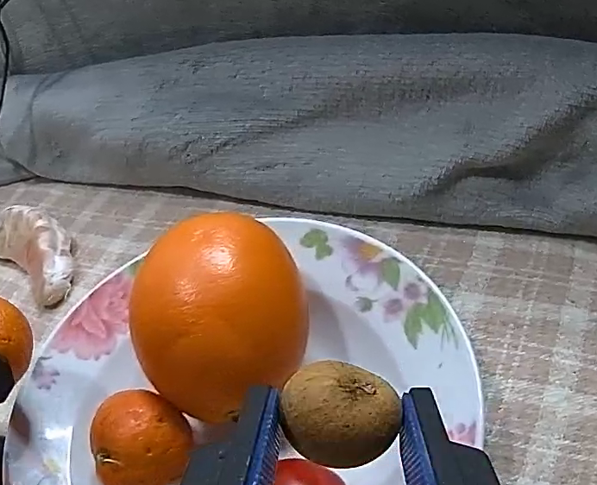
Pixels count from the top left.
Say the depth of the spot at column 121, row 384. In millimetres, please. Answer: About 213 mm.
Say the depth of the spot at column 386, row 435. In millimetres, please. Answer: About 118 mm.
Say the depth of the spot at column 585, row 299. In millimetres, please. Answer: About 202 mm.
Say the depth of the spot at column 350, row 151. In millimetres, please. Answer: About 259 mm.
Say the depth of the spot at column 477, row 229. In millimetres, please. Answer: About 243 mm.
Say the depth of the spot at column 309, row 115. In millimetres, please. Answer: About 266 mm.
